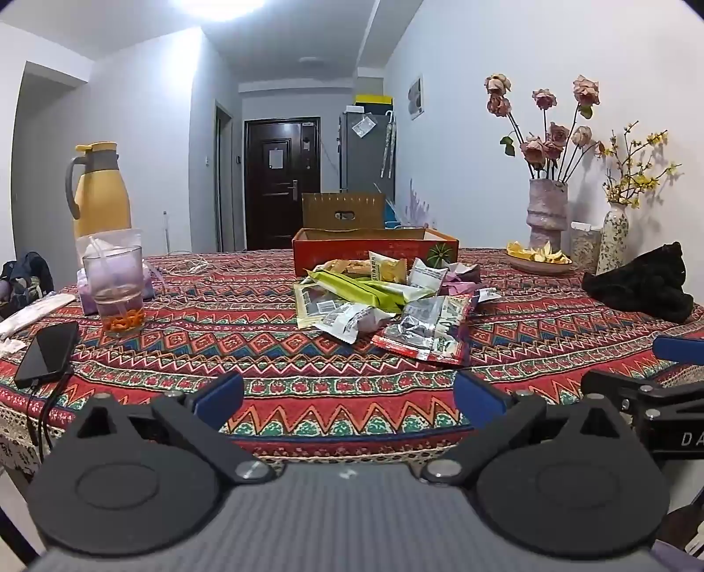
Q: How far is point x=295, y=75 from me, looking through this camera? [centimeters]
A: 385 centimeters or so.
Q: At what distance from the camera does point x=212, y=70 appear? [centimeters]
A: Approximately 275 centimeters.
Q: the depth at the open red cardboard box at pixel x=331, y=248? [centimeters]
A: Close to 60 centimeters.
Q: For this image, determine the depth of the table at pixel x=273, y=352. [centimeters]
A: Somewhere near 32 centimeters.
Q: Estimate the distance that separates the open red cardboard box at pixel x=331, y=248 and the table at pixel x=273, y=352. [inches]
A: About 12 inches apart.
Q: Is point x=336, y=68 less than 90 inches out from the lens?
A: no
